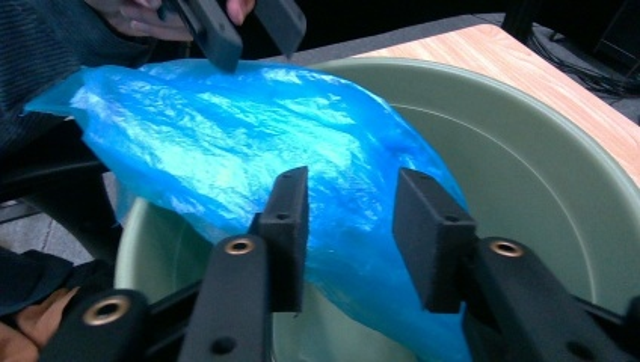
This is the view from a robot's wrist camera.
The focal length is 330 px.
### which is nearer, point [411, 260] or point [160, 130]
point [411, 260]

### By how much does the camera's distance to point [589, 107] exceed its distance to point [261, 134], in inches? Number only.
11.2

### Distance of point [373, 213] from the lens, in inches? Number only.
5.3

### So how far away from us is point [287, 214] in this picture, in inches? Number only.
2.9

### what depth is point [260, 272] at
(Unit: inches) Number only.
2.4

### Please give distance of point [373, 213] from point [287, 214]. (Unit: inches) Number only.
2.7

### Estimate, in the real 3D scene, the distance from point [411, 260] to point [260, 272]. (Unit: inches) Number only.
1.8

### Can you measure point [589, 107] to point [261, 134], in inches? Number only.
19.3

